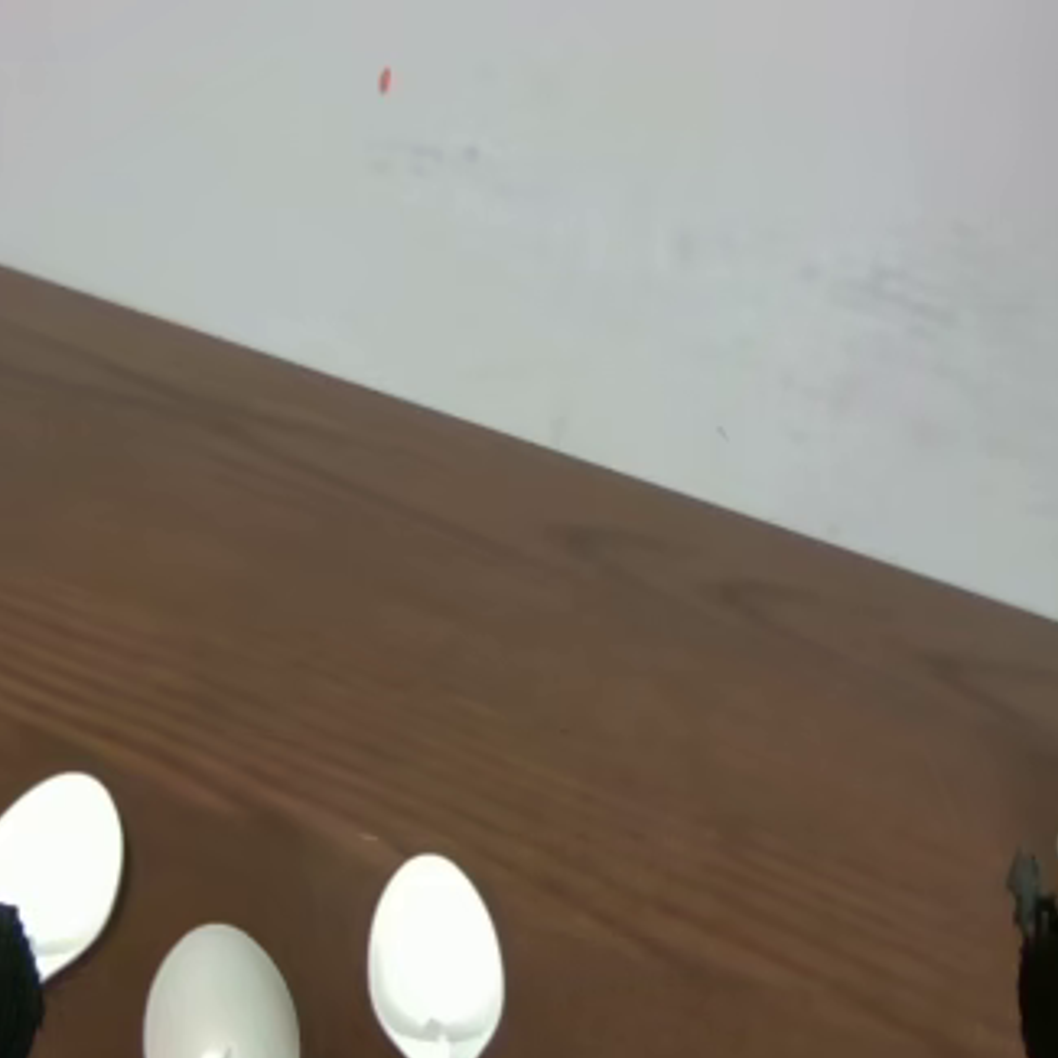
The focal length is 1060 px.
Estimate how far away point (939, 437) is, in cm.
57.0
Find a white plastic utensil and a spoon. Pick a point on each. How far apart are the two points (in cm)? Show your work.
White plastic utensil: pixel (47, 861), depth ≈ 27.8 cm
Spoon: pixel (437, 981), depth ≈ 28.1 cm
Difference across the image ≈ 10.8 cm
Depth difference = 28.1 − 27.8 = 0.3 cm
Straight-line distance = √(difference across the image² + depth difference²) = √(10.8² + 0.3²) = 10.8 cm
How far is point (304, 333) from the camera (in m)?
0.610
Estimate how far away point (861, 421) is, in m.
0.572
